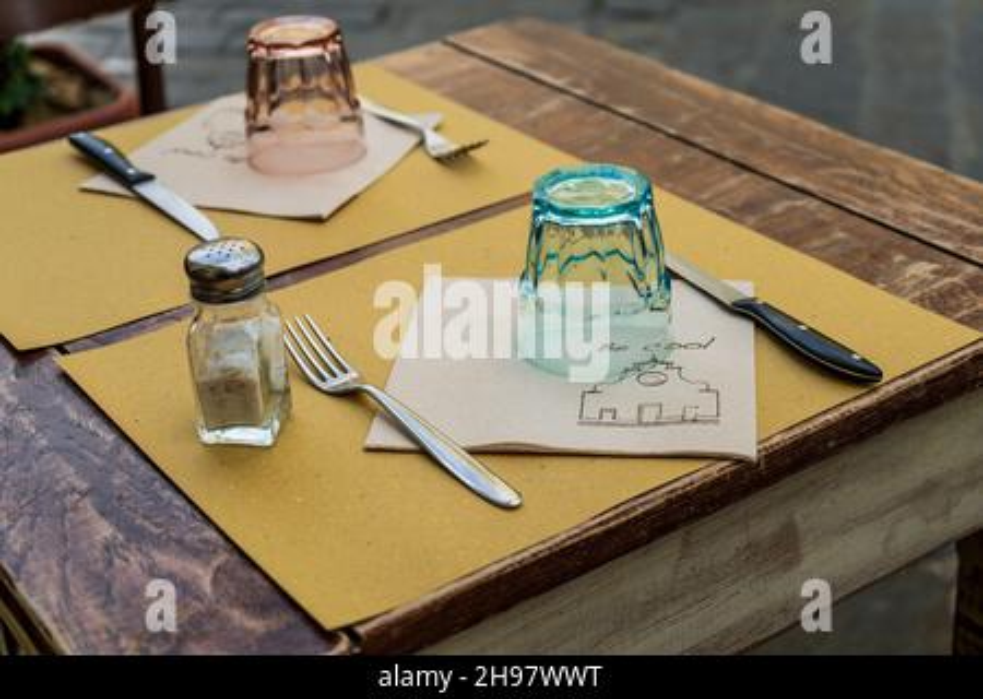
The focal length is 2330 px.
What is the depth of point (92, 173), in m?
1.37
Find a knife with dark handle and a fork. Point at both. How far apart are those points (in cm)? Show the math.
Knife with dark handle: pixel (780, 324), depth ≈ 114.2 cm
Fork: pixel (405, 418), depth ≈ 107.6 cm
Difference in the image plane ≈ 18.7 cm
Depth difference = 114.2 - 107.6 = 6.6 cm
Distance = √(difference in the image plane² + depth difference²) = √(18.7² + 6.6²) = 19.8 cm
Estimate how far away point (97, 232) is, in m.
1.29
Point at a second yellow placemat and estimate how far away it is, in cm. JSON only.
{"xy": [405, 496], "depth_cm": 102.8}
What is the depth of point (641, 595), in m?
1.06
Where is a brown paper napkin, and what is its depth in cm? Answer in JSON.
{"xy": [584, 416], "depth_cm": 107.7}
